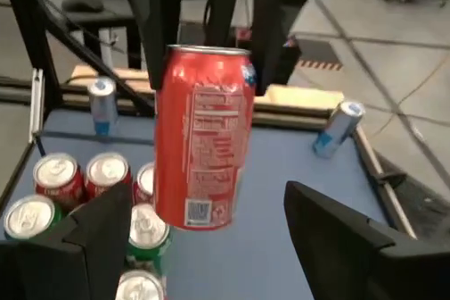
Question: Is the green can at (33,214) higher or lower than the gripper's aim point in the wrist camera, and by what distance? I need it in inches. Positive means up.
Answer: -5.4

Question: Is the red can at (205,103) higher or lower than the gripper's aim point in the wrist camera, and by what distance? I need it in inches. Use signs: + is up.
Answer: +0.8

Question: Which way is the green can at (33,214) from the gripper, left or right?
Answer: left

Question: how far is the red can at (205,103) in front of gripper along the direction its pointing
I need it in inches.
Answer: 2.7

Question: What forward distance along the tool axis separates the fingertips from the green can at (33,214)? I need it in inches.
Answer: 7.3

